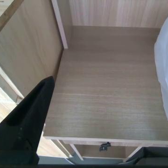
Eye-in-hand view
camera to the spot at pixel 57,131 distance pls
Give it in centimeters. Approx. 41.1 cm
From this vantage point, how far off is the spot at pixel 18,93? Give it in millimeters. Approx. 348 mm
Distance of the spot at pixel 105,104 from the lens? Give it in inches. Approx. 17.5 in
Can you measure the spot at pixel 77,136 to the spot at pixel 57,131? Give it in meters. Approx. 0.055 m
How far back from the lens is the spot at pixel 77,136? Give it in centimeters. Approx. 39.8 cm
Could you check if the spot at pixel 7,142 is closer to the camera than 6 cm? No
